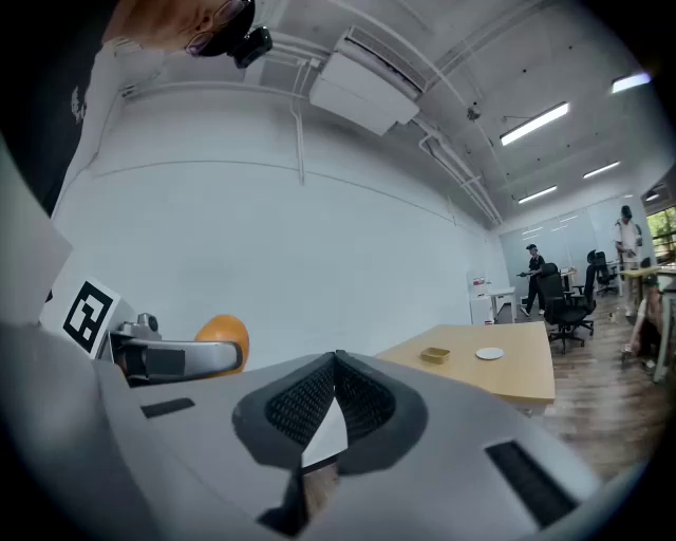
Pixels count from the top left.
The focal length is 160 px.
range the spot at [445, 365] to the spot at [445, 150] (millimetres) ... 2182
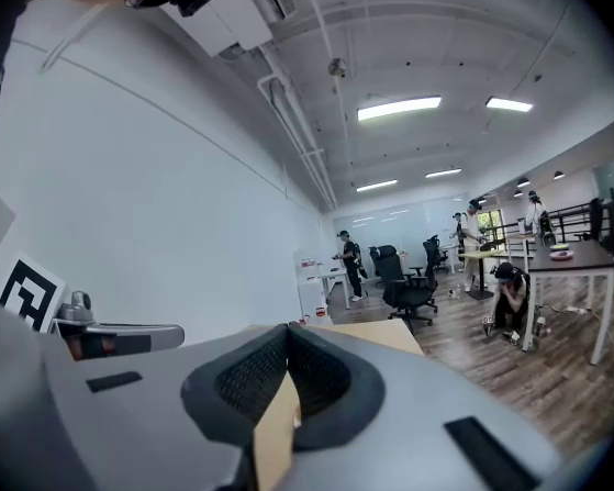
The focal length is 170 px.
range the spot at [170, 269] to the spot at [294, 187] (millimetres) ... 2494
